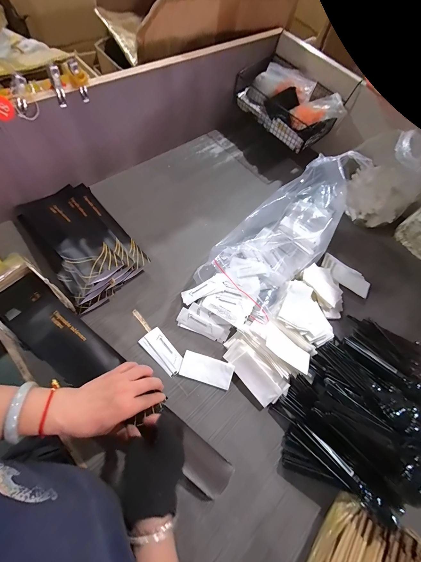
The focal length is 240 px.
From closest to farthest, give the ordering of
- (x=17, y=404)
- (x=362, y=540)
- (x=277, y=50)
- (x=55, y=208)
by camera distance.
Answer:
(x=17, y=404) → (x=362, y=540) → (x=55, y=208) → (x=277, y=50)

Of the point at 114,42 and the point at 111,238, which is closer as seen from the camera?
the point at 111,238

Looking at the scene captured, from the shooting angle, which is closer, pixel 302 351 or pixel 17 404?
pixel 17 404

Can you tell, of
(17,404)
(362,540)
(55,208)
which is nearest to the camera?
(17,404)

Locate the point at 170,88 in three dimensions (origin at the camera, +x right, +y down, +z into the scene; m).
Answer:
(-0.092, -0.443, 0.542)

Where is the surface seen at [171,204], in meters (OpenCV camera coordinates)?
(-0.097, -0.189, 0.584)

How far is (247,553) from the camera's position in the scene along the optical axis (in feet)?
1.161

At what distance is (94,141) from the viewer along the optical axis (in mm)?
549

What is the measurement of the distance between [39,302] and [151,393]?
0.246m

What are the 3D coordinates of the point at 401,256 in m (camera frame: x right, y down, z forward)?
(0.525, -0.067, 0.646)

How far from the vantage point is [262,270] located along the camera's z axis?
0.531 metres

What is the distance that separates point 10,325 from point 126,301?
0.185m

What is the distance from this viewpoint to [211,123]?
716mm

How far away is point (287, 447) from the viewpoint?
41.1 centimetres

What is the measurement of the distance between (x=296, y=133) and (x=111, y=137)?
18.73 inches

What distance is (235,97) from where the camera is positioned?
70.5 cm

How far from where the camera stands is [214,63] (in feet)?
1.847

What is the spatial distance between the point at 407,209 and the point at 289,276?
42.4cm

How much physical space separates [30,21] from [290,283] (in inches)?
83.07

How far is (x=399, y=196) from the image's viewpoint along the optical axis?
64.5 centimetres

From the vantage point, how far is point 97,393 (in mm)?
316

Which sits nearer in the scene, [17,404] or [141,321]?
[17,404]

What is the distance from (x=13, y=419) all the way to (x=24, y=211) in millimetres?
449
